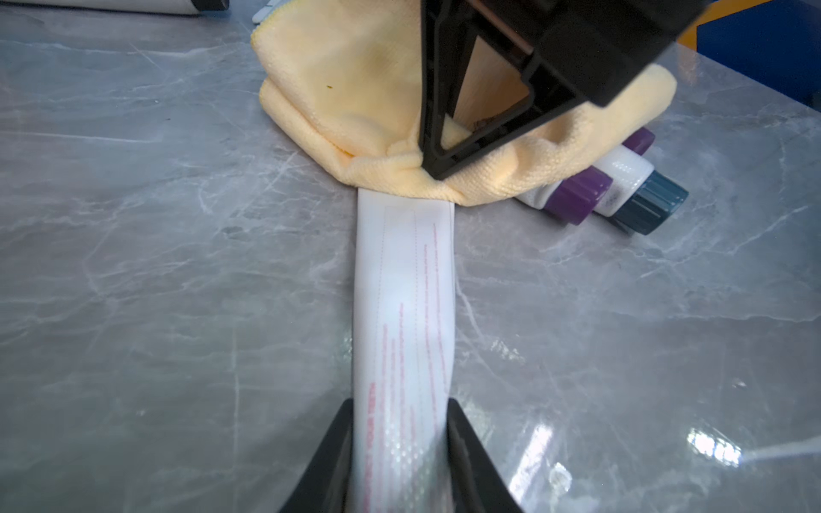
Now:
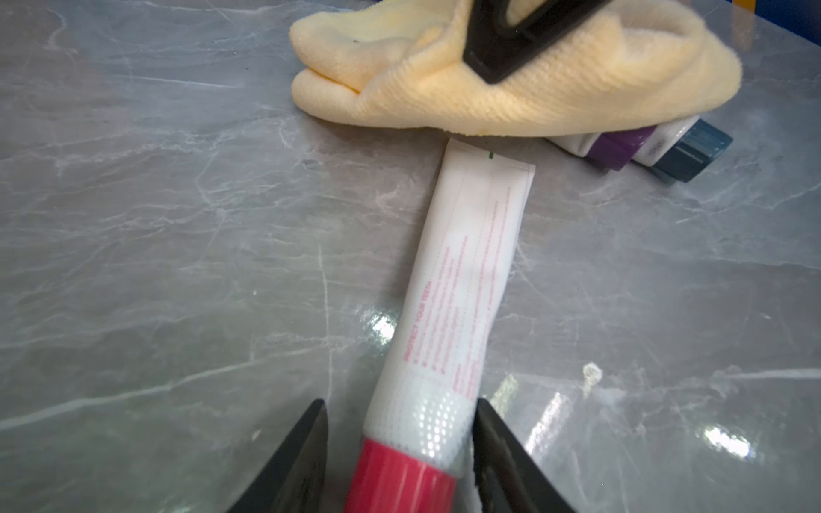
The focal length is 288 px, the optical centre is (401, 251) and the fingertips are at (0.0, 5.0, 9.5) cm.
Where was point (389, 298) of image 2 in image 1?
[317, 402]
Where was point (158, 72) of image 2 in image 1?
[56, 126]
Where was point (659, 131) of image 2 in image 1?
[614, 184]
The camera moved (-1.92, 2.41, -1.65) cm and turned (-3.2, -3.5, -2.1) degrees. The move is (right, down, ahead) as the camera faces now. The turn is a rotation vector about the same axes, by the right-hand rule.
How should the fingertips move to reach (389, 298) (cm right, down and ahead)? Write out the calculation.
In image 1: (317, 402)
Lens distortion: small
Without the rotation = (317, 402) rotated by (3.2, 3.5, 2.1) degrees = (333, 377)
Disparity in y = 377 − 298 = 79 px
Pixels from centre = 377 − 251 = 126 px
Depth = (focal length × move down − pixels from centre × move ahead) ÷ disparity = (288 × 2.41 − 126 × (-1.65)) ÷ 79 = (694.08 − (-207.9)) ÷ 79 = 901.98 ÷ 79 = 11.4 cm
Right of the camera ≈ -0.5 cm
Down from the camera ≈ 1.7 cm
From the fingertips = (right, down, depth) − fingertips = (-0.5, 1.7, 11.4) − (0.0, 5.0, 9.5) = (-0.5, -3.3, 1.9) cm
Between the fingers? no
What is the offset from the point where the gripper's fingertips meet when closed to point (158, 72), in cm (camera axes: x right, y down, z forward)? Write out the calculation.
In image 1: (56, 126)
Lens distortion: small
Without the rotation = (56, 126) rotated by (3.2, 3.5, 2.1) degrees = (93, 104)
Disparity in x = 93 − 158 = -65 px
Pixels from centre = 93 − 401 = -308 px
Depth = (focal length × move right − pixels from centre × move ahead) ÷ disparity = (288 × (-1.92) − (-308) × (-1.65)) ÷ (-65) = (-552.96 − 508.2) ÷ (-65) = -1061.16 ÷ (-65) = 16.3 cm
Right of the camera ≈ -13.8 cm
Down from the camera ≈ -9.6 cm
From the fingertips = (right, down, depth) − fingertips = (-13.8, -9.6, 16.3) − (0.0, 5.0, 9.5) = (-13.8, -14.6, 6.8) cm
Between the fingers? no
